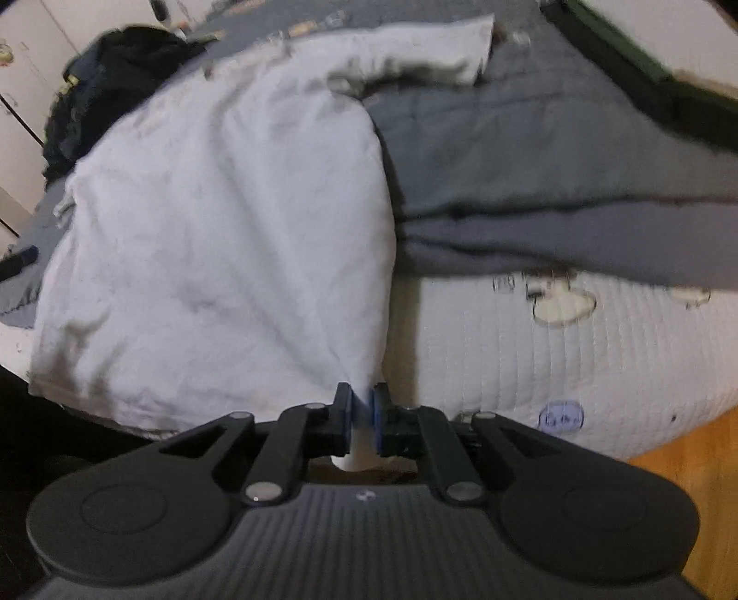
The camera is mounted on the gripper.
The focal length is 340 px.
How far into the scene is the mattress cover at column 577, row 360, counting from the camera (cm)?
=> 17.2 centimetres.
What distance is the point at column 199, row 301 from the camera at (cm)?
=> 24.3 centimetres.
From this vantage point, how far off is the point at column 502, row 297 (cm)?
=> 20.0 centimetres.
How far away from the viewer does the point at column 159, row 315 sit (cm)?
=> 25.3 centimetres.
The point at column 471, row 405 is how far from the camera (cm)?
=> 17.9 centimetres.
